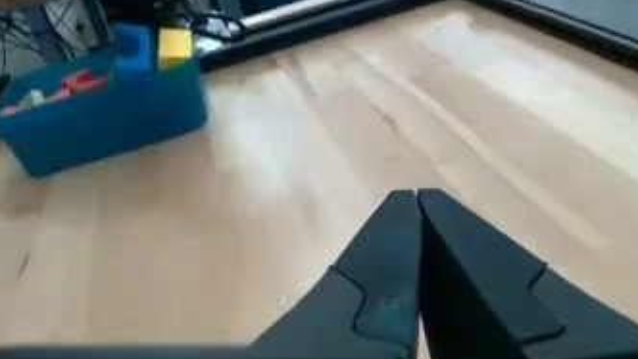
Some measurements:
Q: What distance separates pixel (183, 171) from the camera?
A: 482 millimetres
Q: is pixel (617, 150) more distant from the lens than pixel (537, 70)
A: No
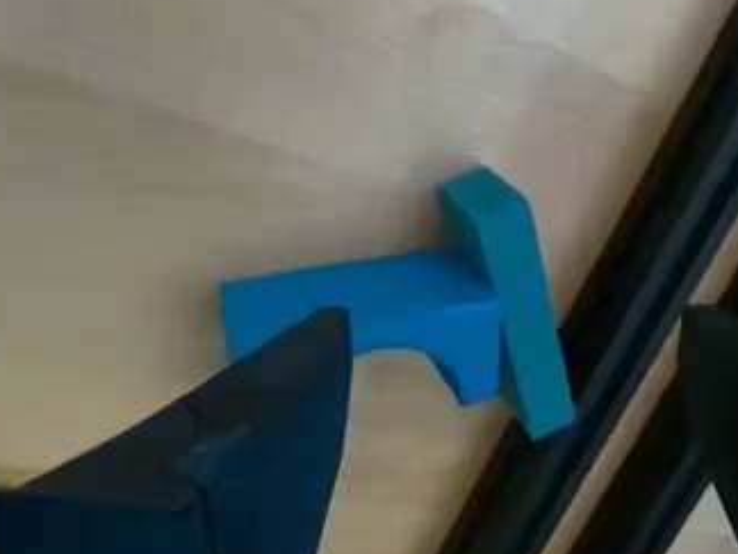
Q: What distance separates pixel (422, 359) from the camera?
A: 210 millimetres
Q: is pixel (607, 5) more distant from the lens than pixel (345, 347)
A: Yes
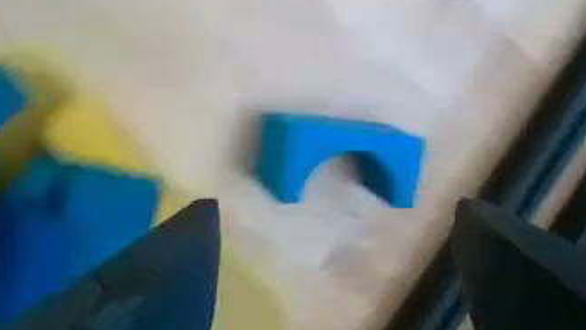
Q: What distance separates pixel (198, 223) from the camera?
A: 90 millimetres
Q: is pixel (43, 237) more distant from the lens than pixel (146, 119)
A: No
